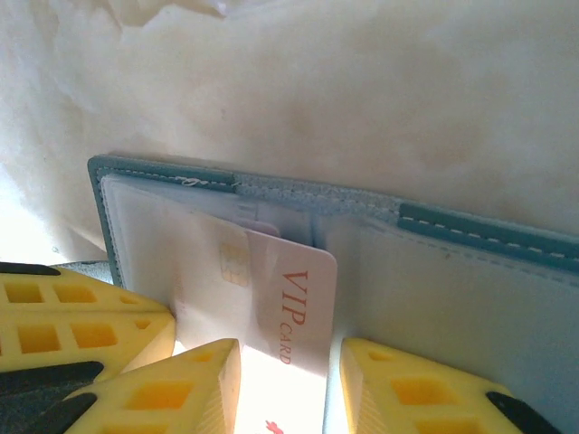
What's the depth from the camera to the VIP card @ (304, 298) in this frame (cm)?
8 cm
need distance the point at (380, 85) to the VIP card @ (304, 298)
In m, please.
0.05 m
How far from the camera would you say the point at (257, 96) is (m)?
0.08 m
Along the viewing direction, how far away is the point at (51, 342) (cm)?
8 cm
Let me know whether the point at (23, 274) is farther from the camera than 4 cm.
yep
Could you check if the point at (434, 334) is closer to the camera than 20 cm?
yep
